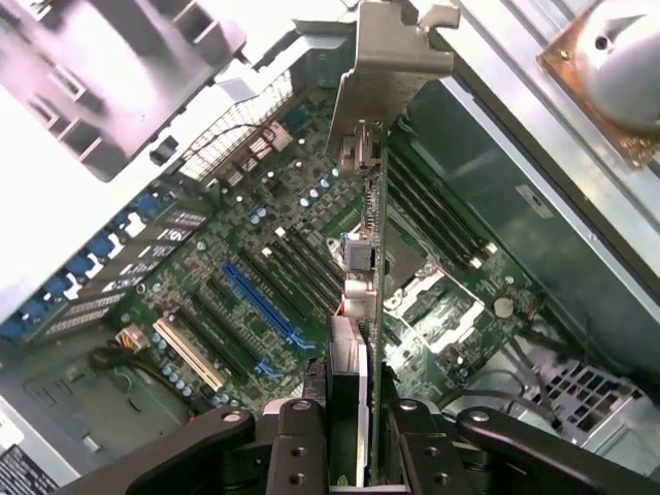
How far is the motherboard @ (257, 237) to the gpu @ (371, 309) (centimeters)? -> About 27.1 cm.
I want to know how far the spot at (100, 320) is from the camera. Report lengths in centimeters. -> Its depth is about 38.1 cm.
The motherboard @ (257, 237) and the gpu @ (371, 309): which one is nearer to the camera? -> Going with the gpu.
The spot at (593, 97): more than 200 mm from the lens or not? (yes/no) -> Yes
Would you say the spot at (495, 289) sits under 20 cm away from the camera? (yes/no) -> No
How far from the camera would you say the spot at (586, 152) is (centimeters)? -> It's about 41.3 cm away.
